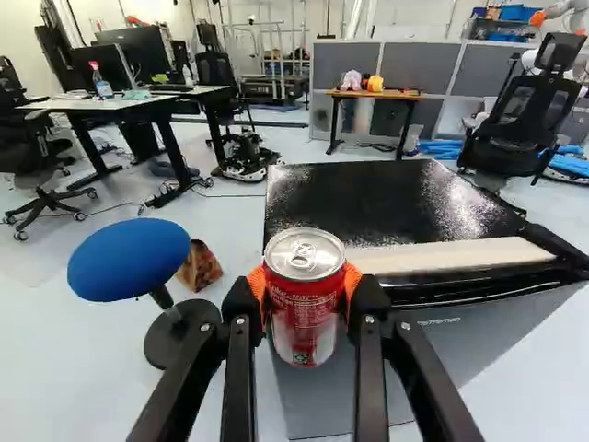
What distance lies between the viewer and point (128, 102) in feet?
4.84

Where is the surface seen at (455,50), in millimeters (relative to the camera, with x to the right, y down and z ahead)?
(1638, -1953, 2324)

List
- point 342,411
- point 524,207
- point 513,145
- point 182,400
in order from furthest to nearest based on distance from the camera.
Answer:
point 524,207 → point 513,145 → point 342,411 → point 182,400

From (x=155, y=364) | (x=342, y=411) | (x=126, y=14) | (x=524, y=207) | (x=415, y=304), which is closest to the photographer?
(x=415, y=304)

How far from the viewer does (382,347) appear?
115mm

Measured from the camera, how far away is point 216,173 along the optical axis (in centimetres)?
240.5

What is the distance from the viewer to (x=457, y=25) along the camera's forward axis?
214.23 inches

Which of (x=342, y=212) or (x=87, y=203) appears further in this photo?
(x=87, y=203)

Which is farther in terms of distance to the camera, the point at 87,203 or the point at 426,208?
the point at 87,203

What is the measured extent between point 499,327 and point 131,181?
302.8cm

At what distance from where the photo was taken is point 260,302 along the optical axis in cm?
14.5

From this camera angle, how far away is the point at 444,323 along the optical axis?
306 mm

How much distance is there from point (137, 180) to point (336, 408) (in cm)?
279.2

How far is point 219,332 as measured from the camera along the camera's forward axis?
0.414ft

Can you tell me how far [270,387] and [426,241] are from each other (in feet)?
2.83

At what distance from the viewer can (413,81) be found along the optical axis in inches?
101.77

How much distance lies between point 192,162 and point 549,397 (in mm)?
3386

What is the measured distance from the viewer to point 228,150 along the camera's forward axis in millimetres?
2789

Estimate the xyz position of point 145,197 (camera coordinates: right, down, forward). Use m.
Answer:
(-1.491, -0.312, 2.068)

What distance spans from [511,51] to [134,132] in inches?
171.80

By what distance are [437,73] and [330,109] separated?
1.31m

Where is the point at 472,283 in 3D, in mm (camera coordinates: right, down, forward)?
(223, 69, 288)

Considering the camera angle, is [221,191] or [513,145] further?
[221,191]
